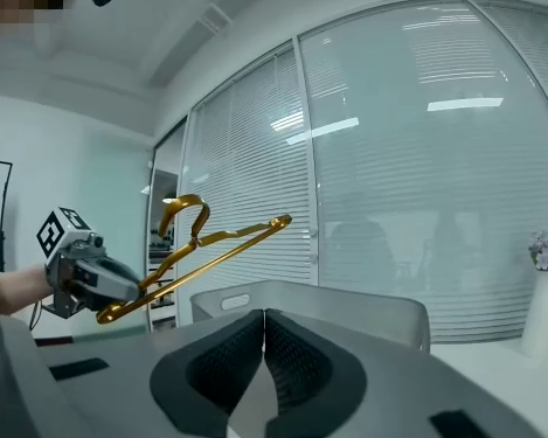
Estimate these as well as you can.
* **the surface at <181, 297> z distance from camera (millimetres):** 1160
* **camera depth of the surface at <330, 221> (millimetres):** 637
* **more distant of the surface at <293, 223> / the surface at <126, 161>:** surface at <126, 161>
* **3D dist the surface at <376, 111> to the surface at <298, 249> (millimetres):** 624
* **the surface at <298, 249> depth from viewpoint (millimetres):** 699
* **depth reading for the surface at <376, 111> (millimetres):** 565
